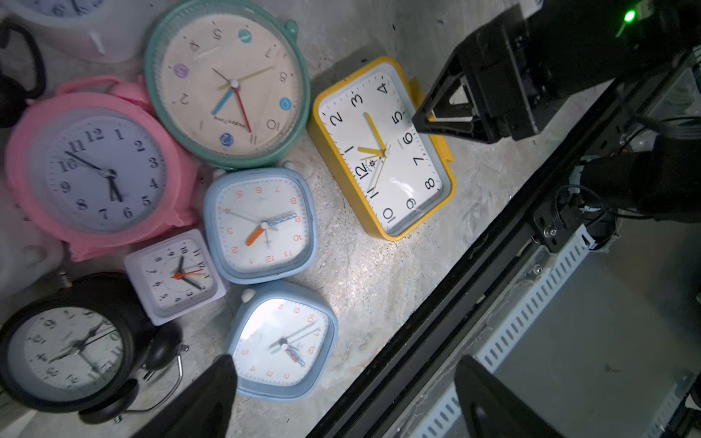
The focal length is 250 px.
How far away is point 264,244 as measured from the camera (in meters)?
0.227

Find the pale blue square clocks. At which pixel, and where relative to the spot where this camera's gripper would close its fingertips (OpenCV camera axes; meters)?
(261, 223), offset (-0.076, -0.051, 0.126)

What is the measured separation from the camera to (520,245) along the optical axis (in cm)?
32.4

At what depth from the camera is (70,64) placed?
0.658ft

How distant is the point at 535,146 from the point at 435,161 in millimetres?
163

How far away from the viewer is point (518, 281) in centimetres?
32.2

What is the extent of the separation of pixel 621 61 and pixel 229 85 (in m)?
0.256

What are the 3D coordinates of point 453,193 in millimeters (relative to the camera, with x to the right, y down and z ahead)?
(117, -31, 267)

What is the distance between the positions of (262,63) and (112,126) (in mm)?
126

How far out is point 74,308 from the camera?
0.180 m

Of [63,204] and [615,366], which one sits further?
[615,366]

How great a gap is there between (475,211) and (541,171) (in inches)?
4.63

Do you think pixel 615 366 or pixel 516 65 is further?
pixel 615 366

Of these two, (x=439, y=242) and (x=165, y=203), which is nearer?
(x=165, y=203)

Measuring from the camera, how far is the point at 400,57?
0.902ft

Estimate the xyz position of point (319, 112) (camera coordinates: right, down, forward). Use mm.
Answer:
(-24, -96, 226)

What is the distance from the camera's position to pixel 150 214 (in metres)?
0.199

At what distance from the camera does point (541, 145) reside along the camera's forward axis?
32.6 cm
